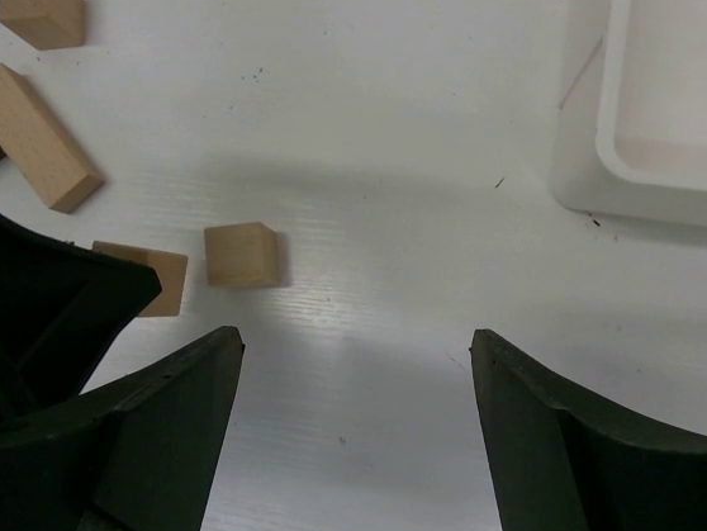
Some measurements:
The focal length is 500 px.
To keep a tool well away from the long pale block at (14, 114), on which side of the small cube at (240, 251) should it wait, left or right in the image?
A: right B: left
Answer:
A
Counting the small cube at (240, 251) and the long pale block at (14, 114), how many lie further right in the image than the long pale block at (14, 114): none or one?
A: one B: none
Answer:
A
